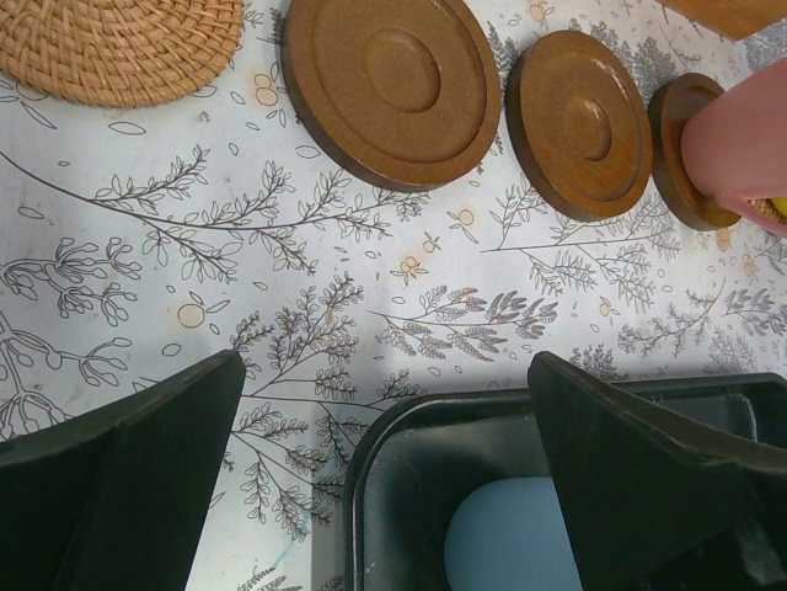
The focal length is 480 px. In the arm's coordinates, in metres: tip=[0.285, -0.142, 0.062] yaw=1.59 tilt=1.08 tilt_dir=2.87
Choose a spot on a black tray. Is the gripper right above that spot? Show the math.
Black tray: pixel (438, 446)
Going straight down, the gripper lands at: (324, 362)
Offset right in the image ≈ 0.055 m
Offset up in the image ≈ -0.037 m
Image right, in the arm's axes = (cos(yaw), sin(yaw)) = (cos(1.59), sin(1.59)) = (-0.019, 1.000)
Image up, in the arm's axes = (-sin(yaw), cos(yaw)) = (-1.000, -0.019)
Move = offset right × image right + offset up × image up = 0.055 × (-0.019, 1.000) + (-0.037) × (-1.000, -0.019) = (0.036, 0.056) m
Target = tip + move = (0.285, -0.142) + (0.036, 0.056) = (0.321, -0.086) m
Distance to move = √(0.036² + 0.056²) = 0.067 m
Lined up (within 0.02 m)? 0.067 ≥ 0.02, so no
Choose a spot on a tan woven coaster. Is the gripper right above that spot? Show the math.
Tan woven coaster: pixel (94, 52)
Going straight down, the gripper lands at: (324, 362)
Offset right in the image ≈ -0.087 m
Offset up in the image ≈ 0.103 m
Image right, in the arm's axes = (cos(yaw), sin(yaw)) = (cos(1.59), sin(1.59)) = (-0.019, 1.000)
Image up, in the arm's axes = (-sin(yaw), cos(yaw)) = (-1.000, -0.019)
Move = offset right × image right + offset up × image up = -0.087 × (-0.019, 1.000) + 0.103 × (-1.000, -0.019) = (-0.101, -0.089) m
Target = tip + move = (0.285, -0.142) + (-0.101, -0.089) = (0.184, -0.231) m
Distance to move = √((-0.101)² + (-0.089)²) = 0.135 m
Lined up (within 0.02 m)? 0.135 ≥ 0.02, so no
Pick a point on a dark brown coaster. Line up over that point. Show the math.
Dark brown coaster: pixel (391, 80)
Going straight down, the gripper lands at: (324, 362)
Offset right in the image ≈ 0.026 m
Offset up in the image ≈ 0.127 m
Image right, in the arm's axes = (cos(yaw), sin(yaw)) = (cos(1.59), sin(1.59)) = (-0.019, 1.000)
Image up, in the arm's axes = (-sin(yaw), cos(yaw)) = (-1.000, -0.019)
Move = offset right × image right + offset up × image up = 0.026 × (-0.019, 1.000) + 0.127 × (-1.000, -0.019) = (-0.127, 0.024) m
Target = tip + move = (0.285, -0.142) + (-0.127, 0.024) = (0.158, -0.118) m
Distance to move = √((-0.127)² + 0.024²) = 0.129 m
Lined up before moving (within 0.02 m)? 0.129 ≥ 0.02, so no
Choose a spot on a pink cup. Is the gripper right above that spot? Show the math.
Pink cup: pixel (733, 144)
Going straight down, the gripper lands at: (324, 362)
Offset right in the image ≈ 0.239 m
Offset up in the image ≈ 0.130 m
Image right, in the arm's axes = (cos(yaw), sin(yaw)) = (cos(1.59), sin(1.59)) = (-0.019, 1.000)
Image up, in the arm's axes = (-sin(yaw), cos(yaw)) = (-1.000, -0.019)
Move = offset right × image right + offset up × image up = 0.239 × (-0.019, 1.000) + 0.130 × (-1.000, -0.019) = (-0.135, 0.237) m
Target = tip + move = (0.285, -0.142) + (-0.135, 0.237) = (0.150, 0.095) m
Distance to move = √((-0.135)² + 0.237²) = 0.273 m
Lined up (within 0.02 m)? 0.273 ≥ 0.02, so no
